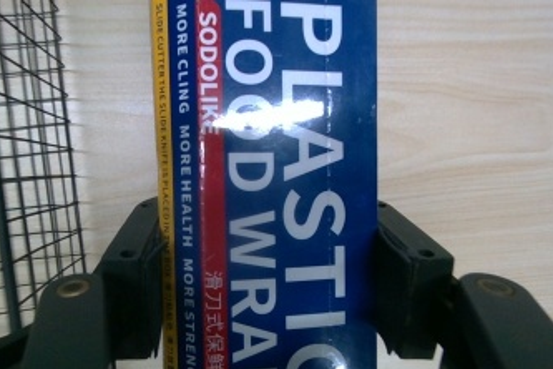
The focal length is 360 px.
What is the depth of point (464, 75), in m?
0.190
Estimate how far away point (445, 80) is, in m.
0.190
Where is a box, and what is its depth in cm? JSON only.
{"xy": [264, 63], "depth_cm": 7.7}
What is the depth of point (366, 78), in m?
0.080
